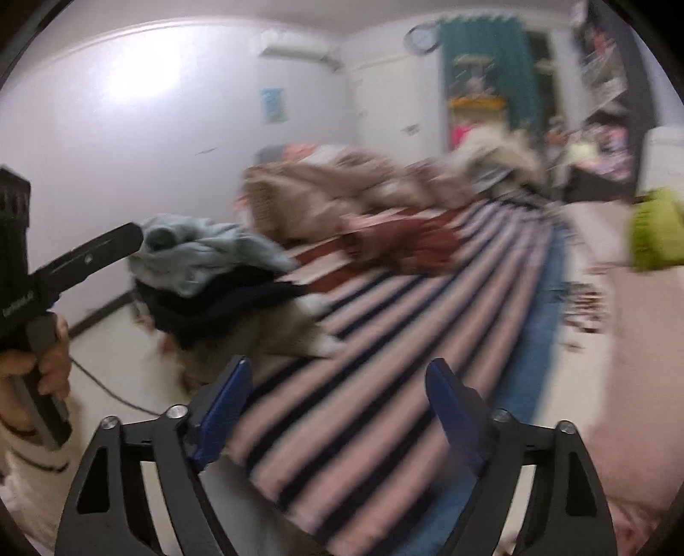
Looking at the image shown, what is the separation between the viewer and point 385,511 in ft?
0.639

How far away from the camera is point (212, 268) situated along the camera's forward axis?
330 millimetres

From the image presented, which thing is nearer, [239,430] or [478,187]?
[239,430]

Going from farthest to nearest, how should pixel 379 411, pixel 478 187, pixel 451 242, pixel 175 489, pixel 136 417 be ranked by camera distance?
pixel 478 187 > pixel 136 417 > pixel 451 242 > pixel 379 411 > pixel 175 489

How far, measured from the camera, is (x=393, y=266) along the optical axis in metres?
0.639

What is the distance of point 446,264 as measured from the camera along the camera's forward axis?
1.981 ft

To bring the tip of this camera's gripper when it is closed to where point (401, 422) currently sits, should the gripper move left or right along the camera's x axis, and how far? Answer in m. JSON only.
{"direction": "right", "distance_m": 0.080}

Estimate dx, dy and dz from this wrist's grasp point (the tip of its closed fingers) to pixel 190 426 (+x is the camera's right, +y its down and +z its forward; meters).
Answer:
(-0.052, 0.010, -0.058)

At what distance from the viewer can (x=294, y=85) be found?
7.657ft

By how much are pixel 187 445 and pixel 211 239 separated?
0.996 feet

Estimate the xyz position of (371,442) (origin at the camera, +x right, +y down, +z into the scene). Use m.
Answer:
(0.041, 0.180, 0.274)

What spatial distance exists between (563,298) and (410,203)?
75.7 centimetres

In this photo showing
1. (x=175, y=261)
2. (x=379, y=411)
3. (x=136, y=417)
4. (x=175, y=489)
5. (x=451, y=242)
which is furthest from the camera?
(x=136, y=417)

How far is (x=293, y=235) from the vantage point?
812 millimetres

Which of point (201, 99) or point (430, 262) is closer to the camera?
point (430, 262)

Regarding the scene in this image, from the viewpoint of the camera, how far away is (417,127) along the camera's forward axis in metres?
2.681

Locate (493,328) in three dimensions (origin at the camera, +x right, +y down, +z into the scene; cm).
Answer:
(28.4, 6.9, 41.1)

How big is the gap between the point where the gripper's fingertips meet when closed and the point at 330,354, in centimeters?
28.4

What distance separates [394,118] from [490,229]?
282.1cm

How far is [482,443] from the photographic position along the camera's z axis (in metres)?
0.062

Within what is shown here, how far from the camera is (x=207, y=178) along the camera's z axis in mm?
2057

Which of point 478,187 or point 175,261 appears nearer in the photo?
point 175,261

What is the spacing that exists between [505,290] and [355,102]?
3.667 metres

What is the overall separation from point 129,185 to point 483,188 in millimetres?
2734

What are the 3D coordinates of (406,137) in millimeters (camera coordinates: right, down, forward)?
(884, -1939, 2857)

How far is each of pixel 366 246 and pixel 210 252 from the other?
356mm

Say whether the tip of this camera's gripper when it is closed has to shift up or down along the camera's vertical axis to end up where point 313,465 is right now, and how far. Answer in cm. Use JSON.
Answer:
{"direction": "down", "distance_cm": 16.6}
